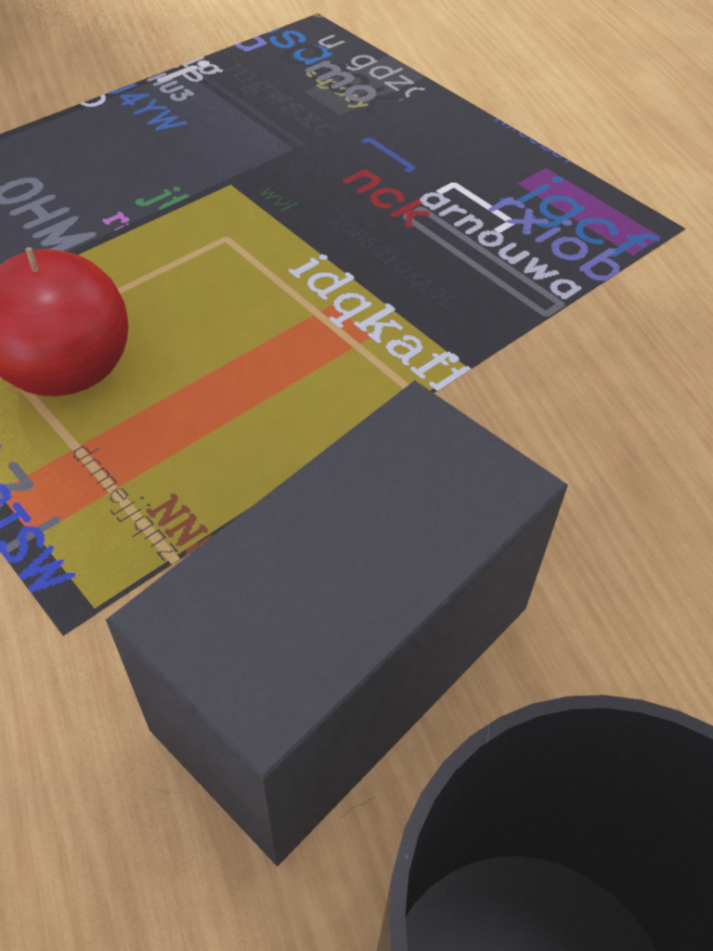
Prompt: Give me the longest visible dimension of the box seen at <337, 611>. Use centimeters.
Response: 14.5 centimetres.

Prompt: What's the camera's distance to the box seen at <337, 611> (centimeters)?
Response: 24.8 centimetres.

